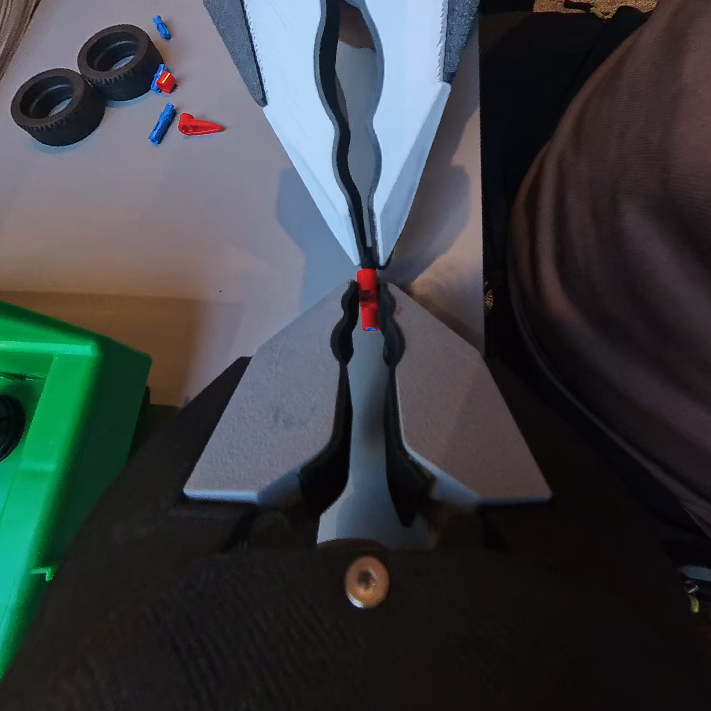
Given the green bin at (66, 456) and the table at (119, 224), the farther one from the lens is the table.
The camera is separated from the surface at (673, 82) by 0.13 metres.
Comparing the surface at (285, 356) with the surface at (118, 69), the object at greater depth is the surface at (118, 69).
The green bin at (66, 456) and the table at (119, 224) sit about 0.13 metres from each other.
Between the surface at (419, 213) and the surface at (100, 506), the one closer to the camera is the surface at (100, 506).
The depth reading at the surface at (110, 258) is 0.19 metres.
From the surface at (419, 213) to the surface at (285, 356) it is 0.11 metres.
